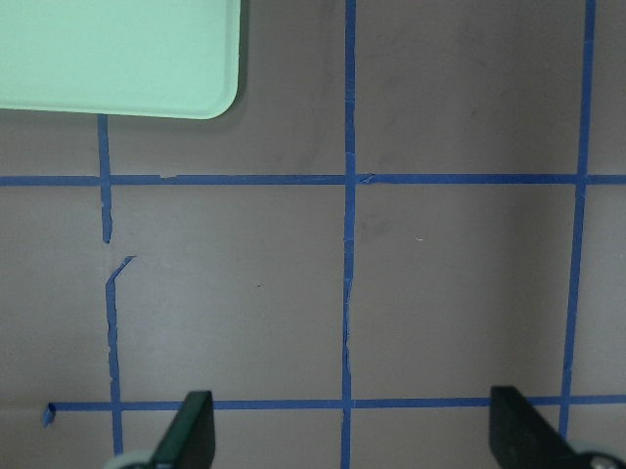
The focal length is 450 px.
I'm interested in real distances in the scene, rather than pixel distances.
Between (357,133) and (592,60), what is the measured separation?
9.59 inches

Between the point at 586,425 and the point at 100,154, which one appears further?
the point at 586,425

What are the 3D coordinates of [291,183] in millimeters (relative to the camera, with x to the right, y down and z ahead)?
(-22, -53, 454)

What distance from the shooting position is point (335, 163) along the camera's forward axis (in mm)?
453

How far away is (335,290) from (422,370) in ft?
0.416

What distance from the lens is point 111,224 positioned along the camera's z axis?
1.491 feet

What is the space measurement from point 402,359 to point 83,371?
33.3cm

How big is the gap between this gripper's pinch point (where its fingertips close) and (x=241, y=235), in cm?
31.6

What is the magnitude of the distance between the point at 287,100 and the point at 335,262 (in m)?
0.169

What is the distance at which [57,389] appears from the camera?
18.62 inches

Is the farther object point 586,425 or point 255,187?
point 586,425

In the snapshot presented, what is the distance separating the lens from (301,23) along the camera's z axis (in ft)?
1.430

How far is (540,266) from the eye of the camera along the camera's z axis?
1.547 feet

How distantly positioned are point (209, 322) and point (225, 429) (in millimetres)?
118

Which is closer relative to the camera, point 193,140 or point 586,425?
point 193,140

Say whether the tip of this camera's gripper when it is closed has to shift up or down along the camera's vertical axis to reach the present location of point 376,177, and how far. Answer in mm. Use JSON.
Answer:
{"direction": "up", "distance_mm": 117}

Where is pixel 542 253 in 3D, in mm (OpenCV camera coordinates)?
(236, 18, 470)

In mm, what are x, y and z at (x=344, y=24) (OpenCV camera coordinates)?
(29, -204, 437)

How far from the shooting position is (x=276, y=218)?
458 millimetres

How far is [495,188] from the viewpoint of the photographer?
460 millimetres

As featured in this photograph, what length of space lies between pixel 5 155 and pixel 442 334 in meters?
0.476

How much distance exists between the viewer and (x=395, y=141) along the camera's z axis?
0.452m

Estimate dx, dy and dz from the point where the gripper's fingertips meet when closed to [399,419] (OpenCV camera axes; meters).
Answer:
(0.079, 0.140, 0.327)

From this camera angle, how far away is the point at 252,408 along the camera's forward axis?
48.2cm

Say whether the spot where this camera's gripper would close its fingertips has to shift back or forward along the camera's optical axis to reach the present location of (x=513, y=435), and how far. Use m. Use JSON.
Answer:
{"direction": "back", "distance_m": 0.033}
